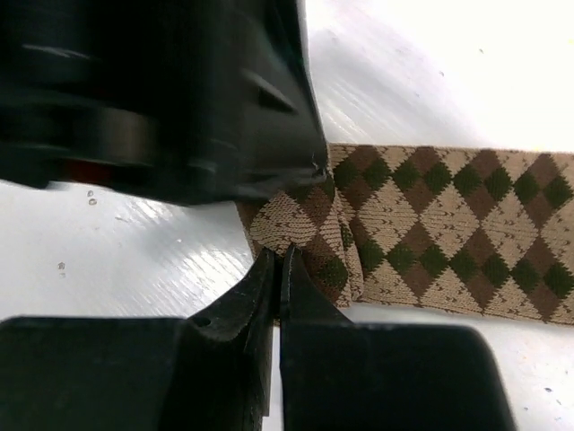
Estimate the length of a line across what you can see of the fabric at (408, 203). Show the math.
True size: about 7.4 cm
Edges: (403, 304), (412, 147)
Size in pixels = sqrt((412 - 403)^2 + (304 - 147)^2) = 157 px
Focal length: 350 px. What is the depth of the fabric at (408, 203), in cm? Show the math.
Distance = focal length * true size / size in pixels = 350 * 7.4 / 157 = 16.5 cm
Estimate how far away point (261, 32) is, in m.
0.085
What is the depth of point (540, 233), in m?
0.158
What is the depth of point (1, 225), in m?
0.202
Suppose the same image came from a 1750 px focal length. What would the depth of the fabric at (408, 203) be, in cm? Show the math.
Distance = focal length * true size / size in pixels = 1750 * 7.4 / 157 = 82.5 cm
